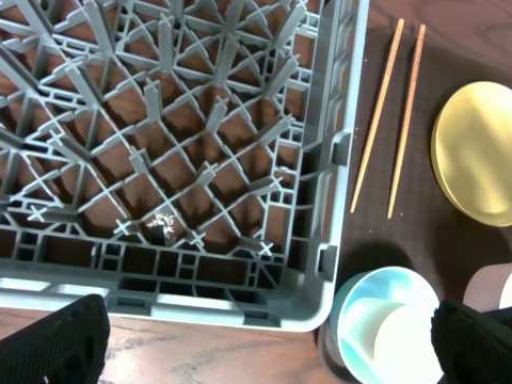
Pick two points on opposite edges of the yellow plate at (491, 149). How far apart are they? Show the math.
Real size ~ 18.4 cm
Edges: (490, 82), (490, 225)
Size in the image = 225 - 82 = 143 px
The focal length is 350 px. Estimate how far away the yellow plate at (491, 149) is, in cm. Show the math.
Depth = focal length * real size / size in the image = 350 * 18.4 / 143 = 45.0 cm
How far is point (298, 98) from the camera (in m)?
0.379
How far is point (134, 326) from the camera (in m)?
0.322
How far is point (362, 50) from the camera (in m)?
0.302
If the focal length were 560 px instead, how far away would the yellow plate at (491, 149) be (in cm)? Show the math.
Depth = focal length * real size / size in the image = 560 * 18.4 / 143 = 72.1 cm
